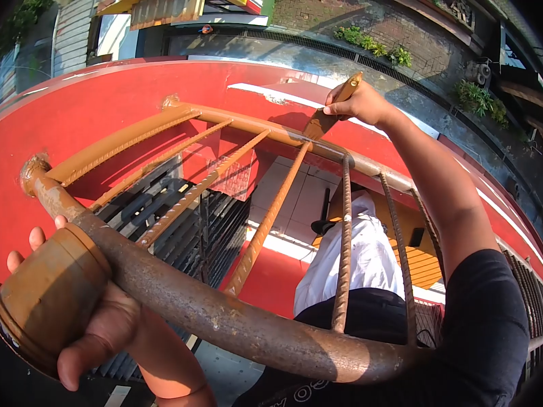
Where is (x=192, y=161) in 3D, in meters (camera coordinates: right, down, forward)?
(-0.288, -0.156, 0.717)

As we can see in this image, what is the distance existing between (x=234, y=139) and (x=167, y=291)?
566 mm

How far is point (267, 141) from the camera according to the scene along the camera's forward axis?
611 mm

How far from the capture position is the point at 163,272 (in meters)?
0.144

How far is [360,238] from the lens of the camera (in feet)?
1.885

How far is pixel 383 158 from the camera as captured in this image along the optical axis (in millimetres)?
516

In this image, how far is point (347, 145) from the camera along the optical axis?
1.766ft

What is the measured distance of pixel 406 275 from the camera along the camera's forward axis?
0.215m

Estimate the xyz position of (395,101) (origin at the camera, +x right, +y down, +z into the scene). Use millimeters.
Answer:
(2989, -2452, 3925)

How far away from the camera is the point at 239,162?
2.196 ft

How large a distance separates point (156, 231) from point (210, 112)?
1.364ft

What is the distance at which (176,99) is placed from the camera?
1.731 feet

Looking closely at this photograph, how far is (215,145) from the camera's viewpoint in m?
0.772

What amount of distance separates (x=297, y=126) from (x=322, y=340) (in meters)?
0.519

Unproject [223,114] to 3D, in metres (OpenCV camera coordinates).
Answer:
(-0.123, -0.233, 0.500)
